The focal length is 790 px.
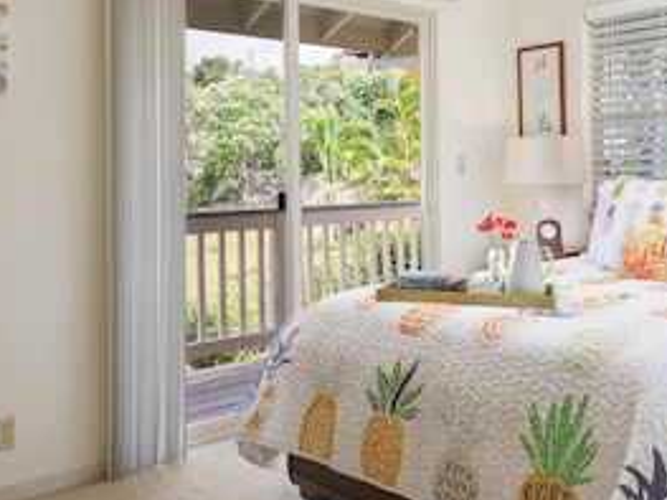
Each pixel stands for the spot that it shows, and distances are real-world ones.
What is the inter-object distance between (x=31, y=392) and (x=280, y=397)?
989 mm

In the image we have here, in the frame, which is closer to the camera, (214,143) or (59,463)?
(59,463)

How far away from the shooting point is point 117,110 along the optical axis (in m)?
2.99

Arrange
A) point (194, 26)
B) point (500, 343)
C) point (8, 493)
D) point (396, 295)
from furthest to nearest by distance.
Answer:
point (194, 26)
point (8, 493)
point (396, 295)
point (500, 343)

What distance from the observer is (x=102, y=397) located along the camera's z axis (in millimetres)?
3121

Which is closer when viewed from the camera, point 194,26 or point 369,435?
point 369,435

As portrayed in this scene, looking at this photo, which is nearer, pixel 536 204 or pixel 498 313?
pixel 498 313

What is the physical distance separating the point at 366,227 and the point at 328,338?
207 centimetres

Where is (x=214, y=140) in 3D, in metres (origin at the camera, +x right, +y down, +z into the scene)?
(-0.54, -0.51, 3.62)

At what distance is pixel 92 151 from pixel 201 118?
0.64 m

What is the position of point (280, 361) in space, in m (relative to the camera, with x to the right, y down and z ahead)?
(-0.17, 0.35, 2.61)

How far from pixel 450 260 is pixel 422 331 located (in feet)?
7.10

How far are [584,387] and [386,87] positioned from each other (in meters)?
2.67

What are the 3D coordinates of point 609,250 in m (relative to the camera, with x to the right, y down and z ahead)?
(1.17, 0.00, 3.26)

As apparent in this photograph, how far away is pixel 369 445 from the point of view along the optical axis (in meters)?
2.29

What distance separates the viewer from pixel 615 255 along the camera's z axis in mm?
3222

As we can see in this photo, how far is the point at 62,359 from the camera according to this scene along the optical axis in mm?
3016

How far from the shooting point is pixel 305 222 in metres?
4.16

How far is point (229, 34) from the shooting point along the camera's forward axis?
11.7 ft

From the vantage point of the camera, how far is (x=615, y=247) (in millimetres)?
3231

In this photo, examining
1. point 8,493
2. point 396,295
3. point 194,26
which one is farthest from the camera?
point 194,26

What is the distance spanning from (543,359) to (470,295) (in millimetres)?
483

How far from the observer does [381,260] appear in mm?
4577
